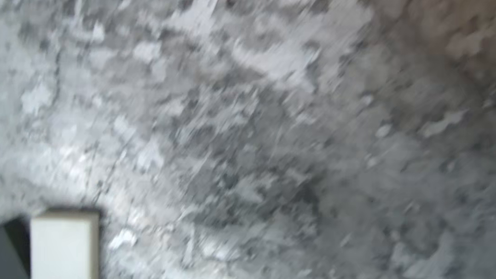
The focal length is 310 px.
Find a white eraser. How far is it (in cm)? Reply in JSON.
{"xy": [64, 234], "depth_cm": 13.0}
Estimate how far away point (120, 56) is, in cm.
13.3
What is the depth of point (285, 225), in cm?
13.9
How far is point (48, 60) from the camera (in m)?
0.133
